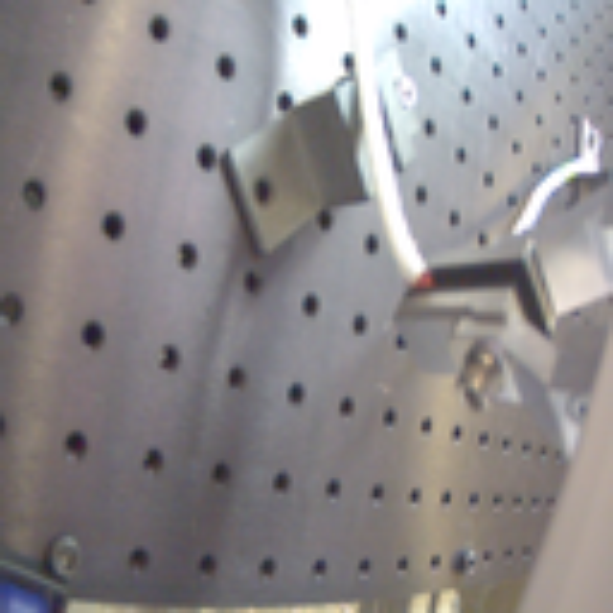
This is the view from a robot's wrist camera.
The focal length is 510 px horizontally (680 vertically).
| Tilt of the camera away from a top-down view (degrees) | 36 |
